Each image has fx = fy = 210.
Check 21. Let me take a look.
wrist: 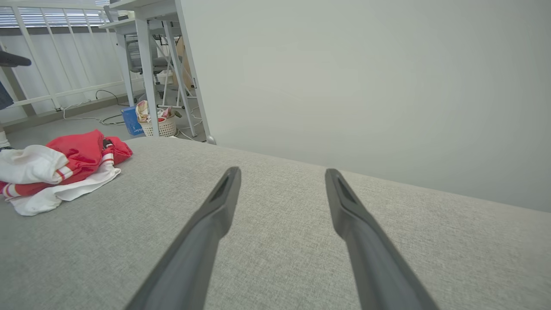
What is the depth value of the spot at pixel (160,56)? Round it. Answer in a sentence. The camera sees the spot at pixel (160,56) at a depth of 95 inches.
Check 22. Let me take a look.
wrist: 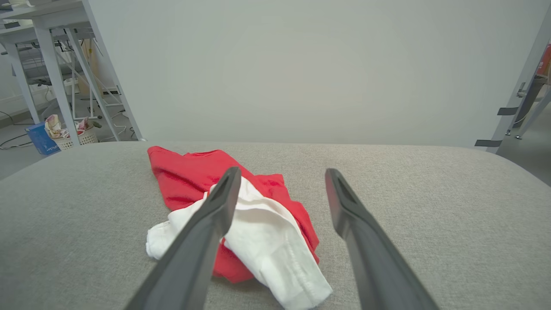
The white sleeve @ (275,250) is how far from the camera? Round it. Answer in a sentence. The white sleeve @ (275,250) has a depth from the camera of 7 inches.
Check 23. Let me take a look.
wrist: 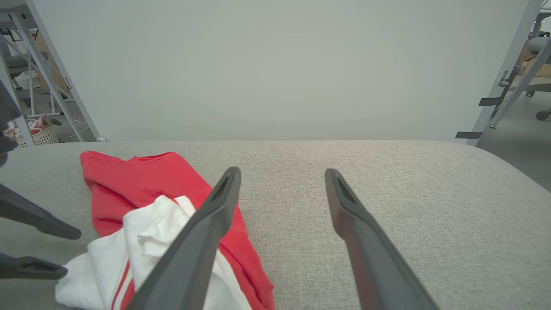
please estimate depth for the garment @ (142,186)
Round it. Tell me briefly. The depth of the garment @ (142,186) is 10 inches.
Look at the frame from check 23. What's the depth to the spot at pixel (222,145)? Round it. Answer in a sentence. The distance from the camera to the spot at pixel (222,145) comes out to 16 inches.
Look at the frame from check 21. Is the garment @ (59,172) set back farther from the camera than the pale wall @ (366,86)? No
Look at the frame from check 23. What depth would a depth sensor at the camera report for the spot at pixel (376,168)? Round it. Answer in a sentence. Along the camera's viewing axis, the spot at pixel (376,168) is 12 inches out.
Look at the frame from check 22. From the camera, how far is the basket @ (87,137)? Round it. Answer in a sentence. In camera coordinates, the basket @ (87,137) has a depth of 52 inches.
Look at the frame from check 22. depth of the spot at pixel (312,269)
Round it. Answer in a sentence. The depth at the spot at pixel (312,269) is 6 inches.
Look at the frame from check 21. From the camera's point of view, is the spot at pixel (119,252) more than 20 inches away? No
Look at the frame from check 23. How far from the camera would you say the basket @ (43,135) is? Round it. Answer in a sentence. From where the picture was taken, the basket @ (43,135) is about 45 inches away.
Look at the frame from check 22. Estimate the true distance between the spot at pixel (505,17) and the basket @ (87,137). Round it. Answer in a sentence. A straight line from the spot at pixel (505,17) to the basket @ (87,137) would be 76 inches long.
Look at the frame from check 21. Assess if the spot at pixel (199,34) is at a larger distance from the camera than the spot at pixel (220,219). Yes
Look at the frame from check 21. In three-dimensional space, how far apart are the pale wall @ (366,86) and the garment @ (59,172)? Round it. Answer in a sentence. The pale wall @ (366,86) and the garment @ (59,172) sit about 21 inches from each other.
